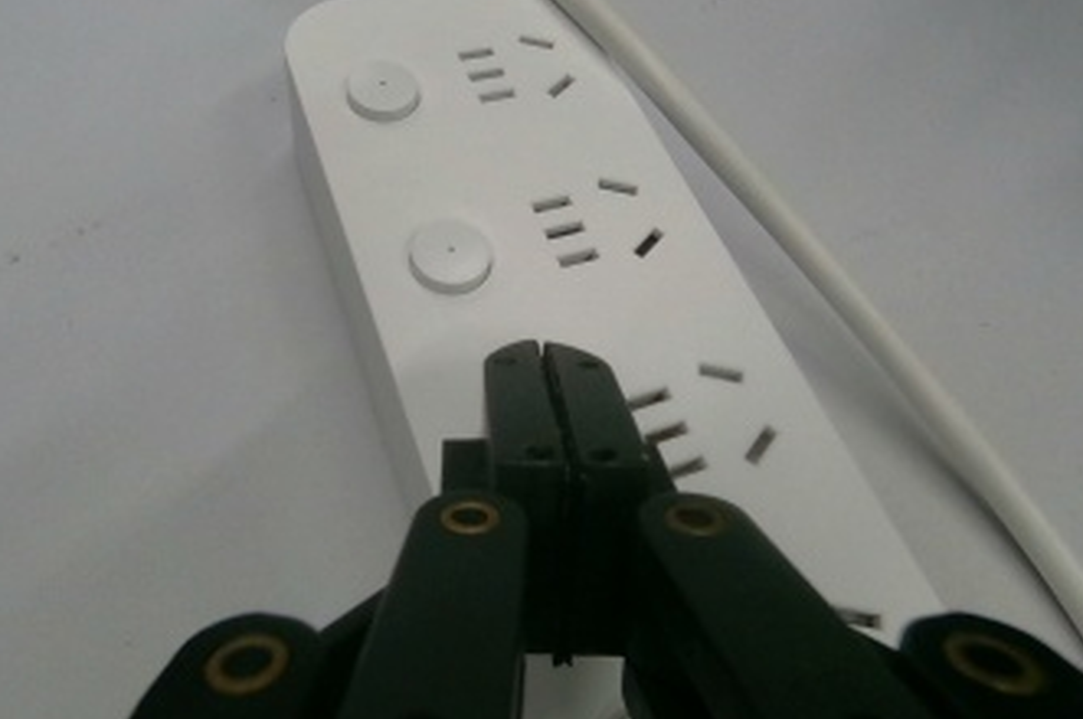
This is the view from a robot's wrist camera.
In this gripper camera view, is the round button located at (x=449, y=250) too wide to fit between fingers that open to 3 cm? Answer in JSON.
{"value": false}
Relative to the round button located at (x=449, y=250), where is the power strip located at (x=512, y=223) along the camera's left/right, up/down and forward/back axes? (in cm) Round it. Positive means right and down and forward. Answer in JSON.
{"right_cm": 1, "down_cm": -1, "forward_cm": 1}
